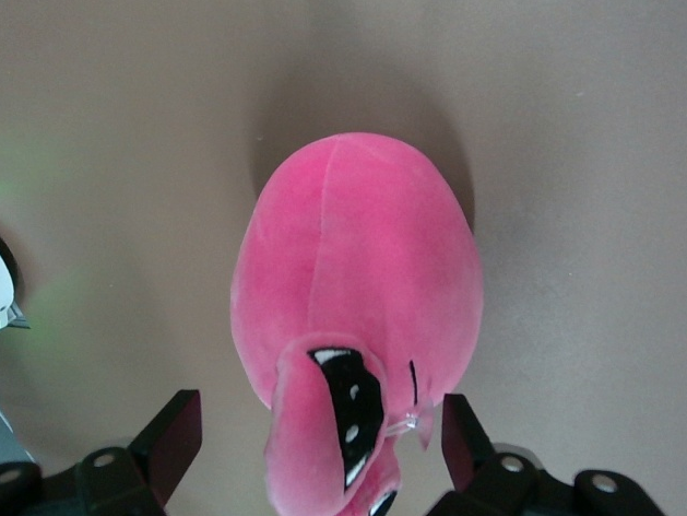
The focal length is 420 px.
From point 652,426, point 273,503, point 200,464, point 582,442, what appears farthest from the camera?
point 200,464

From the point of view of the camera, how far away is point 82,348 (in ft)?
1.627

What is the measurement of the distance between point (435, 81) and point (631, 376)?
0.768ft

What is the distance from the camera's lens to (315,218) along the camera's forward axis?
0.626ft

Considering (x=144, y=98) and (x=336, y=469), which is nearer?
(x=336, y=469)

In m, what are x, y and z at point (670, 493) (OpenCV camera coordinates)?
(0.251, 0.181, 0.320)

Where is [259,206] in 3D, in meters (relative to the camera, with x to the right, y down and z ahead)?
(-0.044, -0.027, 0.223)

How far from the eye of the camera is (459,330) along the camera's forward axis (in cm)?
20.3

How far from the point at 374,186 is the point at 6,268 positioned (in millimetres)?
467

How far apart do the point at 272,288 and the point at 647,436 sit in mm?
299

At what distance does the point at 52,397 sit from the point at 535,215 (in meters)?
0.655

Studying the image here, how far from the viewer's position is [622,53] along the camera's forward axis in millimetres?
198

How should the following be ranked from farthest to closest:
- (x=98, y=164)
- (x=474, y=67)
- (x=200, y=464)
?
(x=200, y=464), (x=98, y=164), (x=474, y=67)

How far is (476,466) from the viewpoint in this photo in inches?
4.42

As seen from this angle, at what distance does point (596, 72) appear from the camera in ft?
0.672

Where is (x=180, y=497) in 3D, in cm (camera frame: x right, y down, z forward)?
(-23.5, 34.7, 60.8)

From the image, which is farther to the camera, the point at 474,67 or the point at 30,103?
the point at 30,103

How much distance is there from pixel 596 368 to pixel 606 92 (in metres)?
0.183

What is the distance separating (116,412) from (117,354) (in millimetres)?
120

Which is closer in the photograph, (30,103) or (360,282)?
(360,282)

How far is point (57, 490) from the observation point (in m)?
0.102

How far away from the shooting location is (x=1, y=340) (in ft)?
1.818

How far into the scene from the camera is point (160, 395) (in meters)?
0.488
